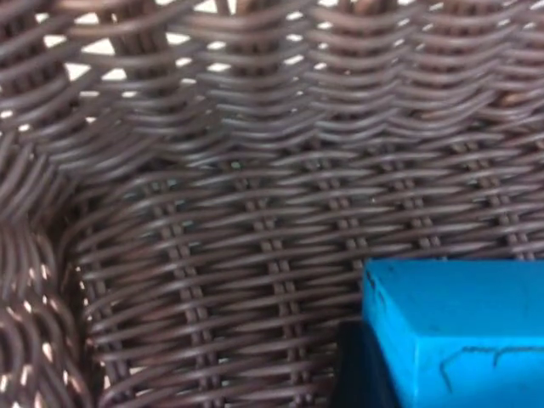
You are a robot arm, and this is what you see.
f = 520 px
the spot at pixel column 80, row 199 depth value = 13.2cm
the spot at pixel column 507, row 31 observed depth = 12.0cm
the spot at pixel column 441, row 246 camera depth = 14.1cm
camera depth of the spot at pixel column 306, row 65 = 11.8cm
sensor-to-spot at pixel column 273, row 87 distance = 12.4cm
the spot at pixel column 494, row 227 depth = 14.3cm
the spot at pixel column 346, row 274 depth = 13.8cm
